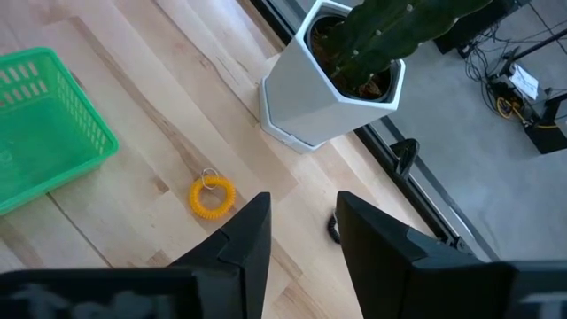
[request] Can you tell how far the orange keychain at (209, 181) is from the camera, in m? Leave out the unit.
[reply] 0.328
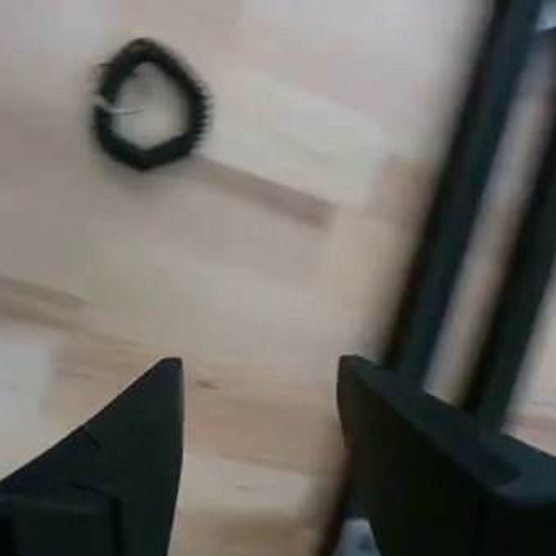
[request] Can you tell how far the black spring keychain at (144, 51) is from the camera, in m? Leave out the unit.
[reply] 0.224
